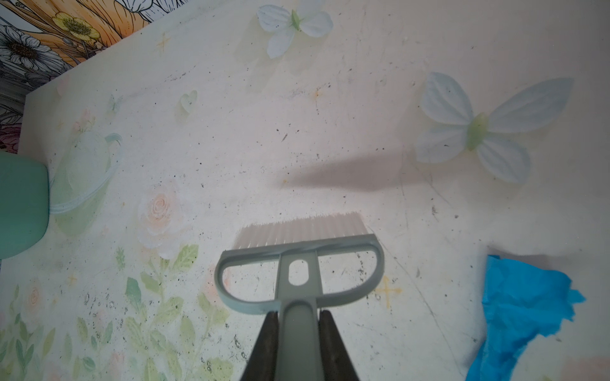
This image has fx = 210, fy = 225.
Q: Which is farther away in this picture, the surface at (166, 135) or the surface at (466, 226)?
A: The surface at (166, 135) is more distant.
